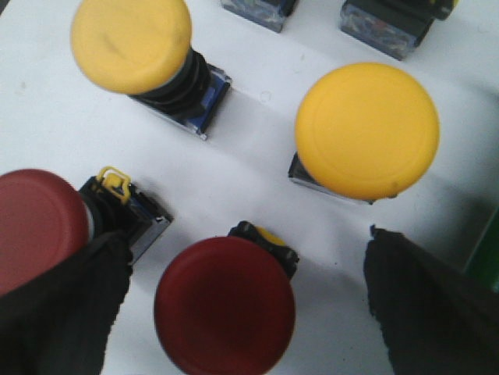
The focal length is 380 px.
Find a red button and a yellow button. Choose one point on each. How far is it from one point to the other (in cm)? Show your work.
Red button: at (224, 308), depth ≈ 10.1 cm
Yellow button: at (366, 130), depth ≈ 10.2 cm
Offset in the image plane ≈ 6.0 cm
Depth offset = 10.2 - 10.1 = 0.1 cm
Total distance = sqrt(offset in the image plane^2 + depth offset^2) = sqrt(6.0^2 + 0.1^2) = 6.0 cm
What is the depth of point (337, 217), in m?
0.174
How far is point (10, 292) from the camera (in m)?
0.074
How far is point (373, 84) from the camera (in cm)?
10.3
